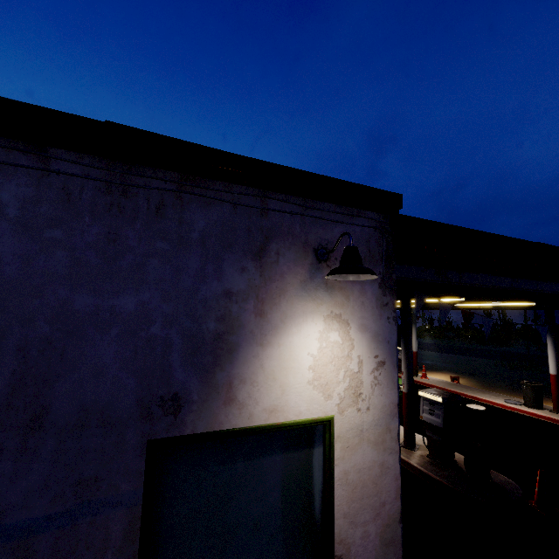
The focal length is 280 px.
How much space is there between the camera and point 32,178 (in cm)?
210

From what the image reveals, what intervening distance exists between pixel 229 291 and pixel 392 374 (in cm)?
212

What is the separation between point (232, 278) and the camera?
103 inches

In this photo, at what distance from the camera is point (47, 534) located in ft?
6.33

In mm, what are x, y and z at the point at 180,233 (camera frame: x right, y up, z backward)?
(-877, 406, -2473)

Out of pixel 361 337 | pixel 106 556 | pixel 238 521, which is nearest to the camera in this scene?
pixel 106 556

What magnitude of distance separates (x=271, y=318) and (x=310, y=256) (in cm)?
78

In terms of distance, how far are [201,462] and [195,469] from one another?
0.22 feet

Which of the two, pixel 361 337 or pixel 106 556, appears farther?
pixel 361 337

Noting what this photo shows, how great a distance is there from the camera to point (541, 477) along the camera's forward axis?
5371mm

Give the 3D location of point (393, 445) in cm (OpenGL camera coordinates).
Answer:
(127, -185, -312)

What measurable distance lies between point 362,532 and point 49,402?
124 inches

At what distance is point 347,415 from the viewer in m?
2.93

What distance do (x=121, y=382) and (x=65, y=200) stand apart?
1480 mm

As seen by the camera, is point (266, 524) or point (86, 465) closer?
point (86, 465)

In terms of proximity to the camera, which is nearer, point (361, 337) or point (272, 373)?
point (272, 373)

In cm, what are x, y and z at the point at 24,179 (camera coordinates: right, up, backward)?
(-190, 74, -208)

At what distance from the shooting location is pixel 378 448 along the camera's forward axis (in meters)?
3.04

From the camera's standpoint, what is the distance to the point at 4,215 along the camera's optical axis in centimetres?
202

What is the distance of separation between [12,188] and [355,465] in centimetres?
389

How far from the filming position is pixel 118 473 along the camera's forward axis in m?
2.12

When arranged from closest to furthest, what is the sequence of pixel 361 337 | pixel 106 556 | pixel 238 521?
pixel 106 556 → pixel 238 521 → pixel 361 337

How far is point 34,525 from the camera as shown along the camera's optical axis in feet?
6.26
